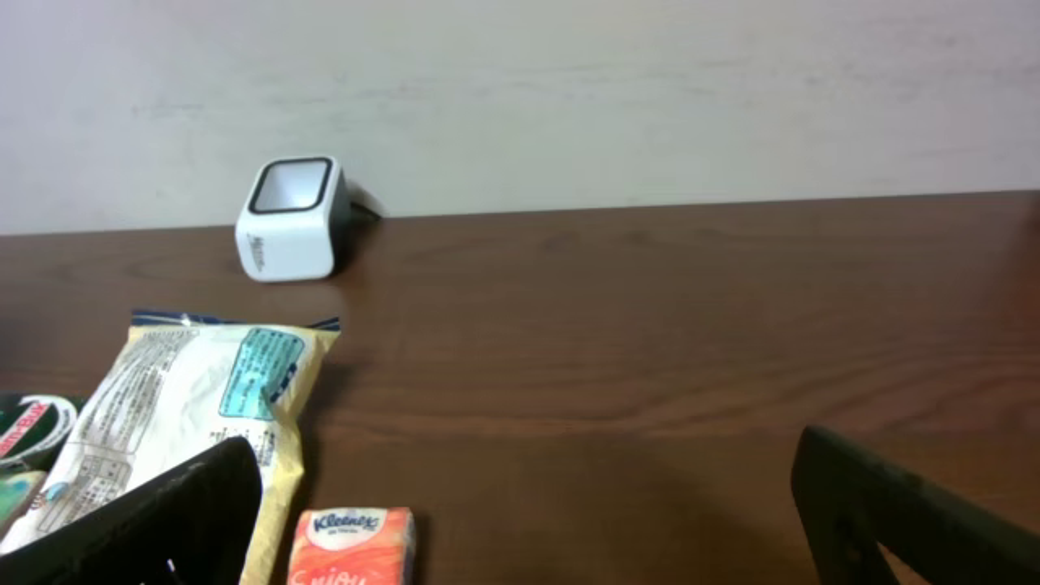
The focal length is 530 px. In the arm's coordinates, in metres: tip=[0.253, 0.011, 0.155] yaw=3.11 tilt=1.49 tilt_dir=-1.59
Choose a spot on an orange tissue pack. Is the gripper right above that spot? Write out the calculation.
Orange tissue pack: at (351, 541)
Going straight down, the gripper lands: below the picture
Offset right in the picture ≈ -0.081 m
Offset up in the picture ≈ 0.078 m
Picture right, in the arm's axes = (cos(yaw), sin(yaw)) = (cos(3.11), sin(3.11)) = (-1.000, 0.032)
Picture up, in the arm's axes = (-sin(yaw), cos(yaw)) = (-0.032, -1.000)
Move = offset right · picture right + offset up · picture up = -0.081 · (-1.000, 0.032) + 0.078 · (-0.032, -1.000) = (0.079, -0.081) m
Goal = tip + move = (0.253, 0.011) + (0.079, -0.081) = (0.332, -0.070) m
Distance to move = √(0.079² + (-0.081)²) = 0.113 m
Lined up (within 0.02 m)? 0.113 ≥ 0.02, so no
